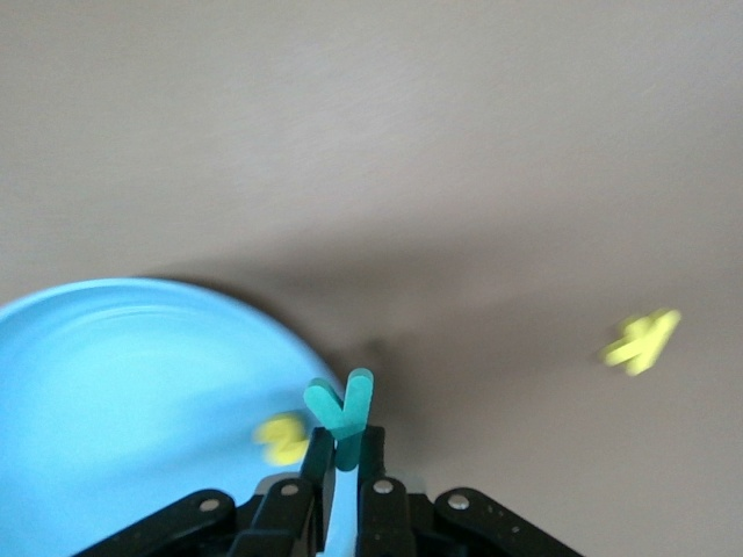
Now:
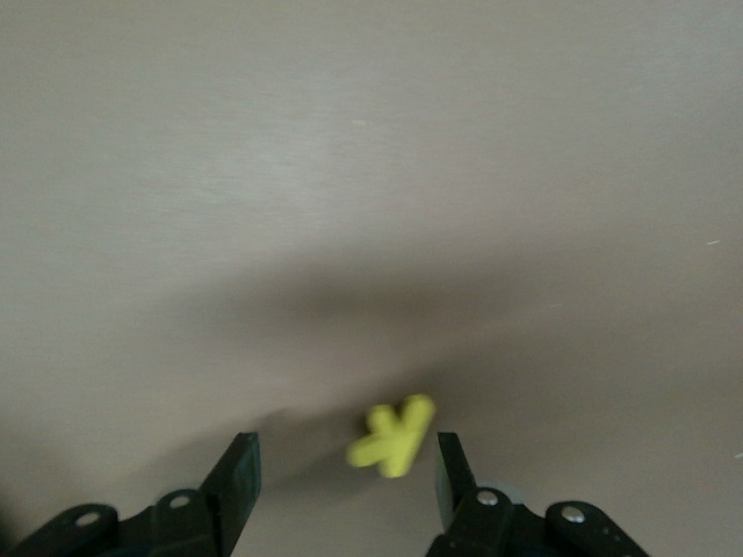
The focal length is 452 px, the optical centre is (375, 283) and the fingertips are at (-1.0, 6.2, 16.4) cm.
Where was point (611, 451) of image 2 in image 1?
out of view
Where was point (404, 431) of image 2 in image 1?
[654, 333]
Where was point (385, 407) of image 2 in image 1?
[641, 317]
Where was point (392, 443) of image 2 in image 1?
[643, 343]
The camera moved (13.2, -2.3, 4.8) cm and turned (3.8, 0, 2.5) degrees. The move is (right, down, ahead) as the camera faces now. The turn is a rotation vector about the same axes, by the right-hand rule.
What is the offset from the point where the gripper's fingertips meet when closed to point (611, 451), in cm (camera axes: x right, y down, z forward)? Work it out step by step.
Match in image 1: out of view, so can't triangulate
Depth by eye ≈ 19.2 cm
Right of the camera ≈ 10.2 cm
Down from the camera ≈ 7.3 cm
From the fingertips = (right, down, depth) - fingertips = (10.2, 7.3, 19.2) - (-1.0, 6.2, 16.4) = (11.2, 1.1, 2.8) cm
Between the fingers? no
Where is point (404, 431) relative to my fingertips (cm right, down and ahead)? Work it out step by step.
Match in image 1: (654, 333)
Lens distortion: small
Corrected for the turn = (654, 333) rotated by (-3.8, 0, -2.5) degrees = (659, 351)
Disparity in x = 659 - 404 = 255 px
Pixels from centre = 659 - 375 = 284 px
Depth = (focal length · move right - pixels from centre · move ahead) / disparity = (452 · 13.2 - 284 · 4.8) / 255 = (5966.4 - 1363.2) / 255 = 4603.2 / 255 = 18.1 cm
Right of the camera = (x - centre x) · depth / focal length = (404 - 375) · 18.1 / 452 = 1.2 cm
Down from the camera = (y - centre y) · depth / focal length = (431 - 283) · 18.1 / 452 = 5.9 cm
From the fingertips = (right, down, depth) - fingertips = (1.2, 5.9, 18.1) - (-1.0, 6.2, 16.4) = (2.2, -0.3, 1.7) cm
Between the fingers? no
